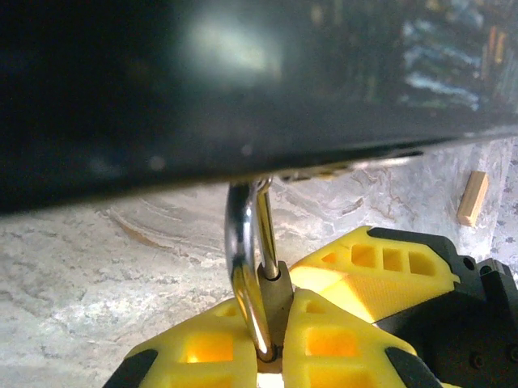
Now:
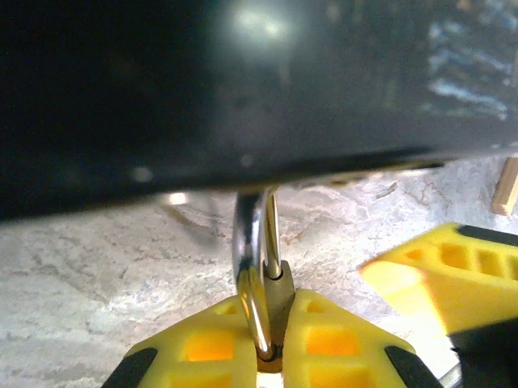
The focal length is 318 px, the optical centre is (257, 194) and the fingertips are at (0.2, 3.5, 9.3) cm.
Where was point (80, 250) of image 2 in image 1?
[36, 274]
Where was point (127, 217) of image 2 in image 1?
[86, 241]
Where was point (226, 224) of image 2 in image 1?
[189, 244]
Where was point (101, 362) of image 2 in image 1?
[57, 386]
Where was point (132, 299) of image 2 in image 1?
[91, 321]
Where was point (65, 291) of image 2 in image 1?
[20, 316]
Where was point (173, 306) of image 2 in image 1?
[134, 327]
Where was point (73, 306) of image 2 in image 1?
[28, 331]
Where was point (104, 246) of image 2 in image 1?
[62, 269]
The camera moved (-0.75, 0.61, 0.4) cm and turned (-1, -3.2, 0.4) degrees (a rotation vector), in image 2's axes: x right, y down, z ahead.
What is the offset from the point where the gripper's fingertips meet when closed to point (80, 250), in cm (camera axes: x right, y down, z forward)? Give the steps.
Match in image 1: (36, 274)
Lens distortion: small
Without the rotation = (36, 274) rotated by (1, 3.2, -0.4) degrees = (63, 267)
Disparity in x = 63 − 80 = -17 px
Pixels from centre = 63 − 257 = -194 px
Depth = (focal length × move right − pixels from centre × move ahead) / disparity = (318 × (-0.75) − (-194) × 0.4) / (-17) = (-238.5 − (-77.6)) / (-17) = -160.9 / (-17) = 9.5 cm
Right of the camera = (x − centre x) × depth / focal length = (80 − 257) × 9.5 / 318 = -5.3 cm
Down from the camera = (y − centre y) × depth / focal length = (250 − 194) × 9.5 / 318 = 1.7 cm
From the fingertips = (right, down, depth) − fingertips = (-5.3, 1.7, 9.5) − (0.2, 3.5, 9.3) = (-5.5, -1.8, 0.2) cm
If I closed now, would that point be between the fingertips? no
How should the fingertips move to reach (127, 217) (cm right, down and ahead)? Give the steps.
Match in image 1: (86, 241)
Lens distortion: small
Without the rotation = (86, 241) rotated by (1, 3.2, -0.4) degrees = (109, 235)
Disparity in x = 109 − 127 = -18 px
Pixels from centre = 109 − 257 = -148 px
Depth = (focal length × move right − pixels from centre × move ahead) / disparity = (318 × (-0.75) − (-148) × 0.4) / (-18) = (-238.5 − (-59.2)) / (-18) = -179.3 / (-18) = 10.0 cm
Right of the camera = (x − centre x) × depth / focal length = (127 − 257) × 10.0 / 318 = -4.1 cm
Down from the camera = (y − centre y) × depth / focal length = (217 − 194) × 10.0 / 318 = 0.7 cm
From the fingertips = (right, down, depth) − fingertips = (-4.1, 0.7, 10.0) − (0.2, 3.5, 9.3) = (-4.3, -2.8, 0.7) cm
If I closed now, would that point be between the fingertips? no
